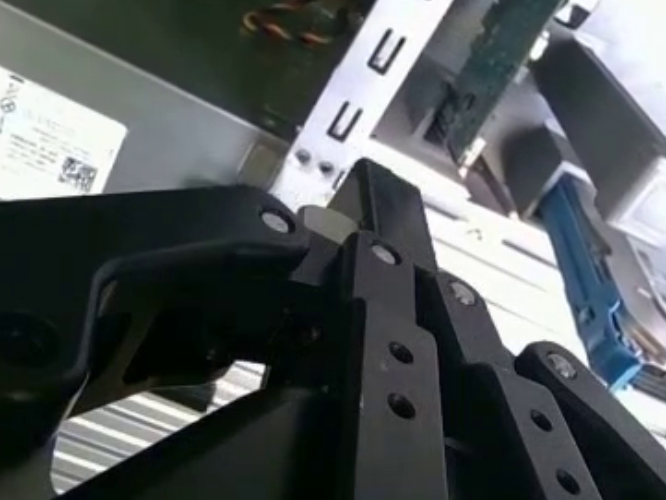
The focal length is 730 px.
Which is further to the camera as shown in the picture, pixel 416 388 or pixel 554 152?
pixel 554 152

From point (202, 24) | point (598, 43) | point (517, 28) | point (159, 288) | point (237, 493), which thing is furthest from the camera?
point (598, 43)

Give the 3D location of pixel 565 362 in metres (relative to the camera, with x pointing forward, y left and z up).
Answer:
(0.115, -0.037, -0.018)

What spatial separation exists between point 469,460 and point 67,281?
0.052 m

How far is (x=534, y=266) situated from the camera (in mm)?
425

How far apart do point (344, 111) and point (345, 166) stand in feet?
0.054

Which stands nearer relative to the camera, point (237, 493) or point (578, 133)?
point (237, 493)

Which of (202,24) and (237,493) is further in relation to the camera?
(202,24)

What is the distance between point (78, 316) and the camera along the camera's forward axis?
3.01 inches

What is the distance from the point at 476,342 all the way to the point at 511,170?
0.926 feet

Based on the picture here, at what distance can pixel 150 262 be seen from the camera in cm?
9.1

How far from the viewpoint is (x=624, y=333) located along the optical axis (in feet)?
0.879

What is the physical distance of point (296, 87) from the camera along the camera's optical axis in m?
0.246

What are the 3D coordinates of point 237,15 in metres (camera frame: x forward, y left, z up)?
(0.277, 0.037, 0.090)

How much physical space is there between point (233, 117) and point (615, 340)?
0.155m

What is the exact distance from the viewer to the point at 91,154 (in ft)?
0.722

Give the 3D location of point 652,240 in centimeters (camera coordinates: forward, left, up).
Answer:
(24.5, -10.9, 0.3)

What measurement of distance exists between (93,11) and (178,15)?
3.7cm

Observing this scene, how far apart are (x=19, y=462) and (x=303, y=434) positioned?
29 mm

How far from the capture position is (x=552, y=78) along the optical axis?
346 mm

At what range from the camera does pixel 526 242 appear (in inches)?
16.37

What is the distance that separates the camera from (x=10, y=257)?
0.080 metres

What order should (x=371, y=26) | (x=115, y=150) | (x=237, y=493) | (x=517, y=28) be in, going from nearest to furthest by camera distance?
1. (x=237, y=493)
2. (x=371, y=26)
3. (x=115, y=150)
4. (x=517, y=28)
